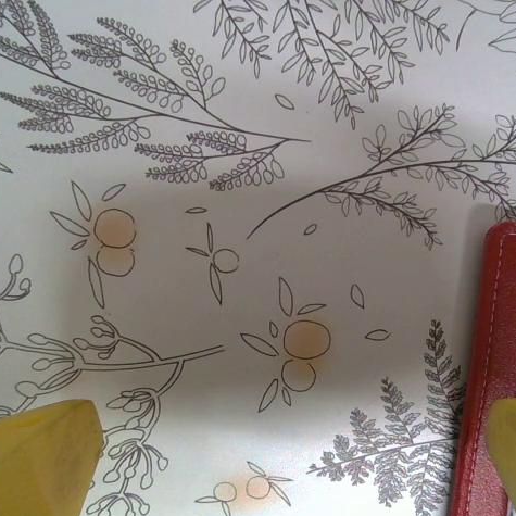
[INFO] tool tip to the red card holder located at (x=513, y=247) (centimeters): 6.8
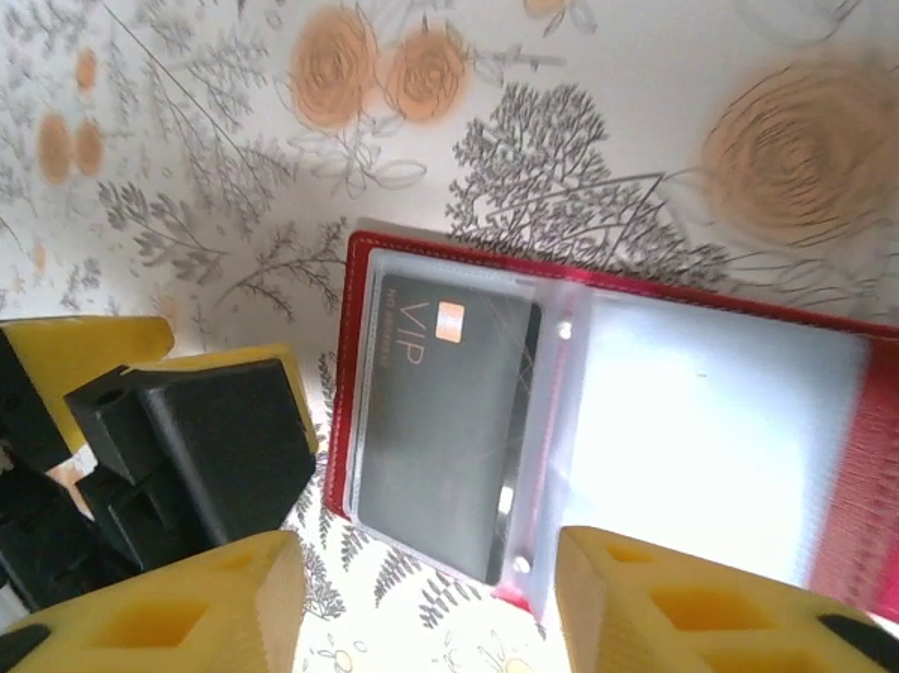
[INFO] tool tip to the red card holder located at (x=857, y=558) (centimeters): 10.3
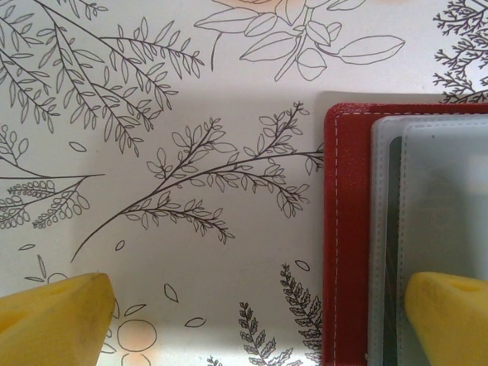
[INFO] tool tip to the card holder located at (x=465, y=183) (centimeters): 6.1
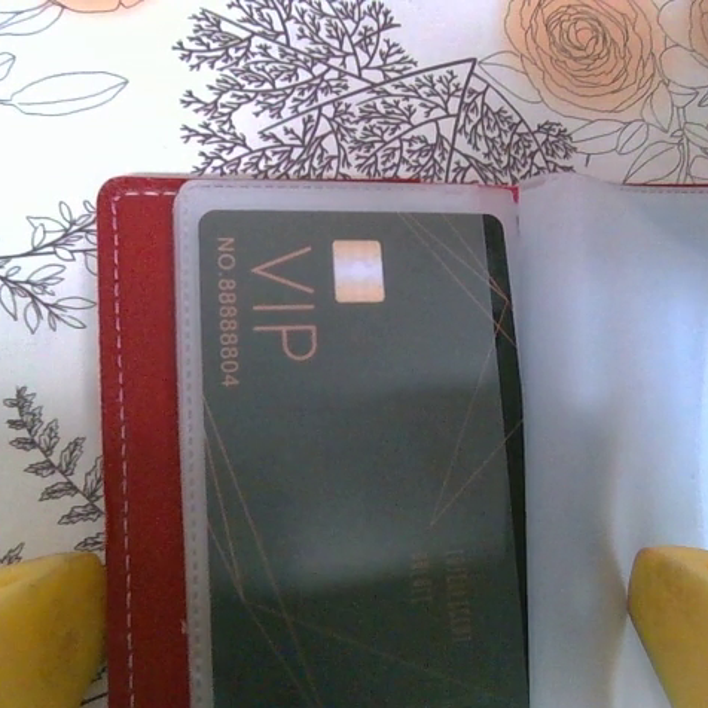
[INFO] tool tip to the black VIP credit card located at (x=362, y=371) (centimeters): 3.3
